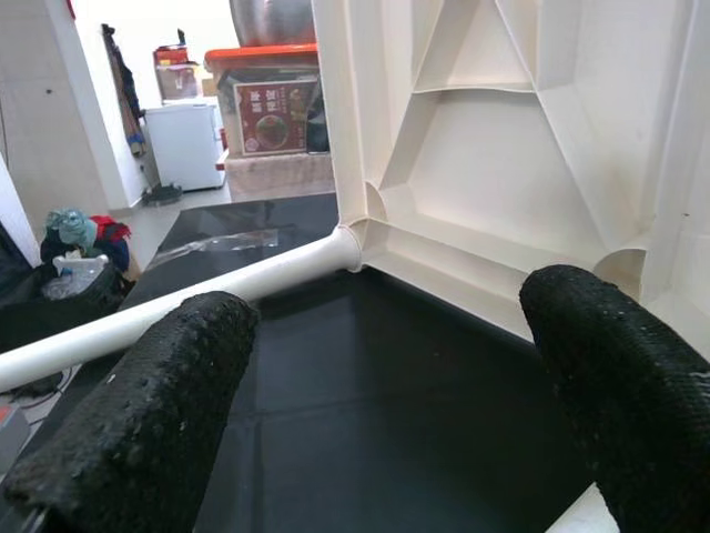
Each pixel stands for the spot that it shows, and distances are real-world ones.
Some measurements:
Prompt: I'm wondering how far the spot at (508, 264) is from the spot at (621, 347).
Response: 10.0 inches

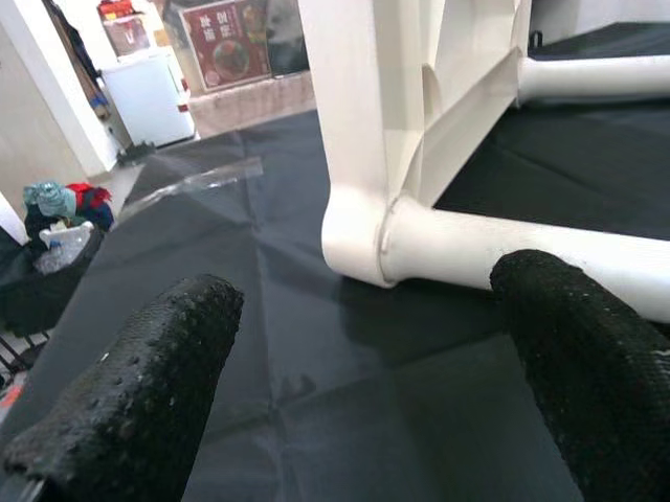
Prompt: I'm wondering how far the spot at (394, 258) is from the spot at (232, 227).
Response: 7.0 inches

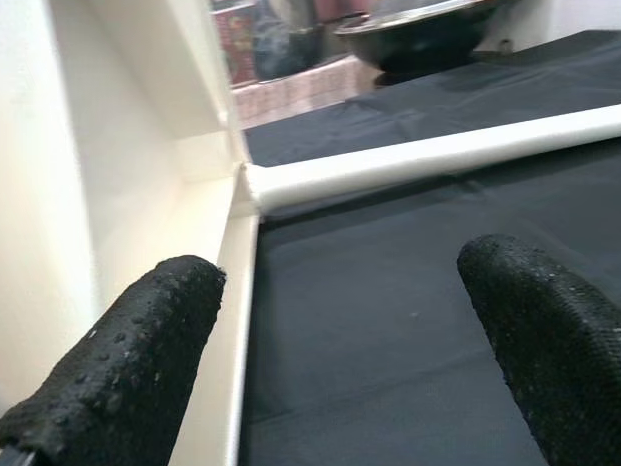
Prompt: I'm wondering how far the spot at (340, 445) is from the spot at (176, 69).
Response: 9.5 inches

